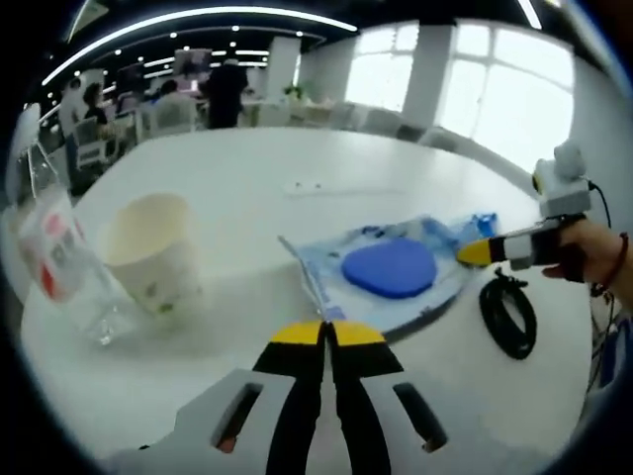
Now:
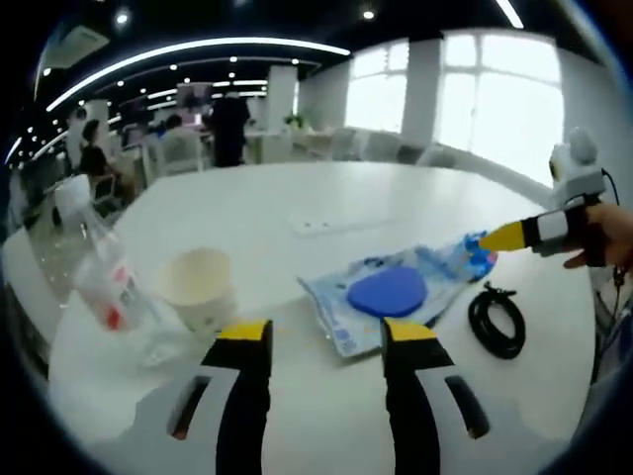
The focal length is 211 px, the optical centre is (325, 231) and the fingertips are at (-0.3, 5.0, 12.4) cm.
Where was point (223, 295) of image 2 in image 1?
[161, 252]
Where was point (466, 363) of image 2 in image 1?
[475, 358]
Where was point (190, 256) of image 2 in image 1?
[140, 203]
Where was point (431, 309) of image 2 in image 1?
[443, 291]
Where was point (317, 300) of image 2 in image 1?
[306, 268]
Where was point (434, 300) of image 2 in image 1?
[445, 281]
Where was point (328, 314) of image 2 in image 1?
[318, 286]
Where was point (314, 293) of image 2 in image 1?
[302, 260]
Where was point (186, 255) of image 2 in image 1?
[136, 202]
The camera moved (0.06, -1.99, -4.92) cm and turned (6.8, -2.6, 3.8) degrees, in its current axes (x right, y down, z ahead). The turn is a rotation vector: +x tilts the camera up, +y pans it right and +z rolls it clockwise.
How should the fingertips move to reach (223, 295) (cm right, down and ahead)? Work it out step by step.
In image 1: (161, 252)
Lens distortion: too large to triangulate
Depth: about 13.5 cm
Right of the camera: about -7.4 cm
Down from the camera: about 4.7 cm
From the fingertips = (right, down, depth) - fingertips = (-7.4, 4.7, 13.5) - (-0.3, 5.0, 12.4) = (-7.1, -0.3, 1.1) cm
Would closing now pinch that exact spot? no
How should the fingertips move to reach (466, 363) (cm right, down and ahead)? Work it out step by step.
In image 1: (475, 358)
Lens distortion: too large to triangulate
Depth: about 15.2 cm
Right of the camera: about 14.9 cm
Down from the camera: about 14.0 cm
From the fingertips = (right, down, depth) - fingertips = (14.9, 14.0, 15.2) - (-0.3, 5.0, 12.4) = (15.2, 9.0, 2.8) cm
Would closing now pinch that exact spot? no
